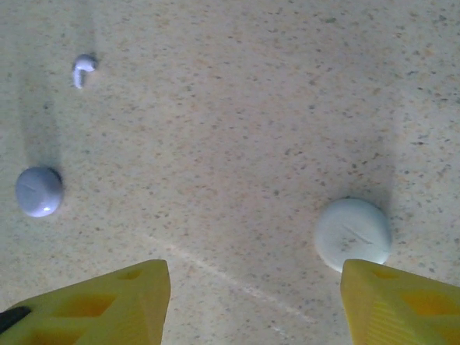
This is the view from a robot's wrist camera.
If the white round puck slid sideways at a constant speed, which way, left or right, would get it out of the photo later?
Left.

Imagine wiping the image blank with a sideways stroke beginning at the right border. Does the white round puck vanish ahead of the centre point?
Yes.

Which way should the gripper drift, right or left, to steer clear of the lilac charging case at 39,191?
Right.

